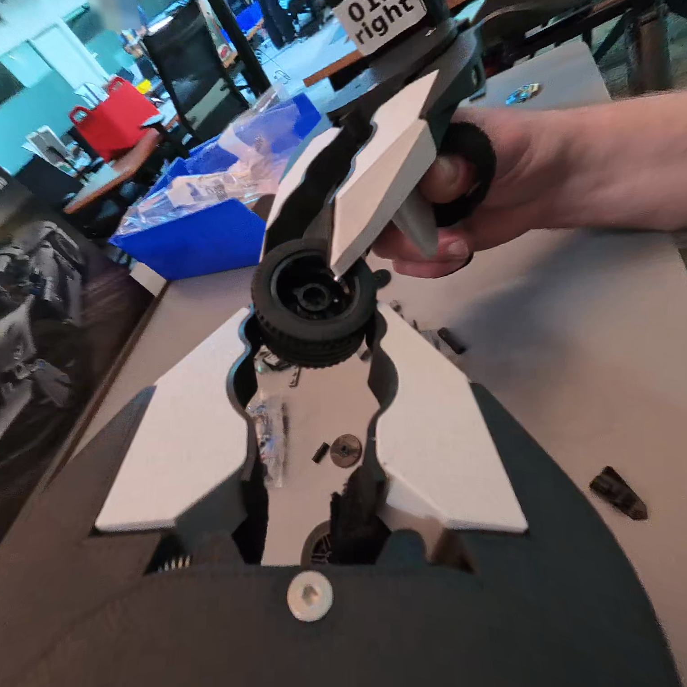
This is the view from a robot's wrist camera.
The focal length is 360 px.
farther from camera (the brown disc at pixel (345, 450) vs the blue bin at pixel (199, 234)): The blue bin.
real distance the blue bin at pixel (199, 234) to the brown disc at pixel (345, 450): 13 inches.
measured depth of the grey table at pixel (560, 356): 9 inches.
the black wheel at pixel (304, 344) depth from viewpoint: 5 inches.
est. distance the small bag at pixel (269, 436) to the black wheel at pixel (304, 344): 8 inches.
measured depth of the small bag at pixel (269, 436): 11 inches.
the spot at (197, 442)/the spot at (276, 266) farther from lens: The spot at (276, 266).
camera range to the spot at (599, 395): 8 inches.
